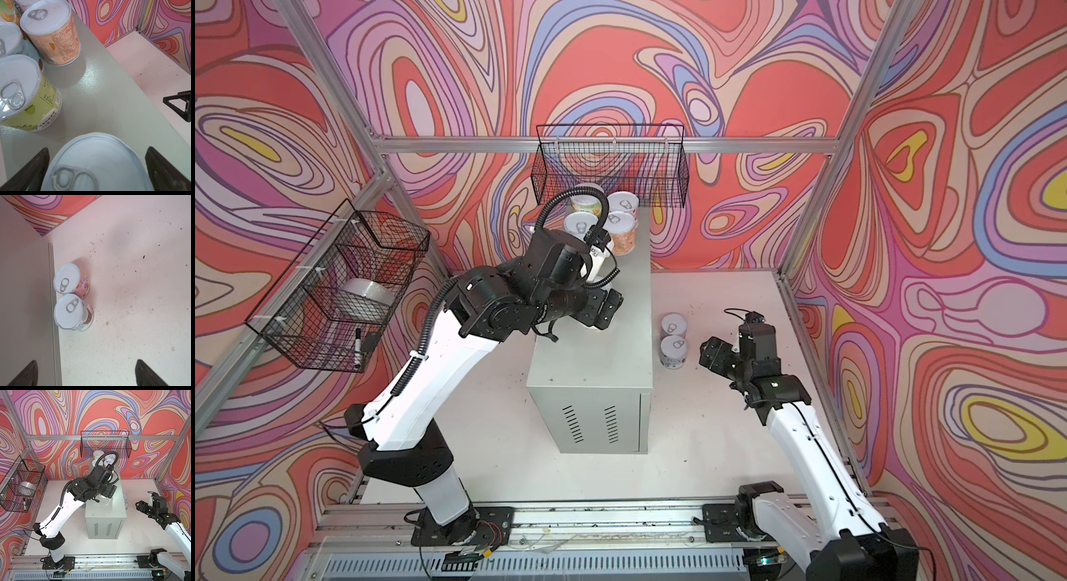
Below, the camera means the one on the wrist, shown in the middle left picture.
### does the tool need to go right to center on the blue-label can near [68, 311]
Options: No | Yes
No

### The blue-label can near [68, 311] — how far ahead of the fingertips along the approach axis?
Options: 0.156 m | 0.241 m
0.156 m

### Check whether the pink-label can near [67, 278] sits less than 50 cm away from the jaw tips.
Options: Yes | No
Yes

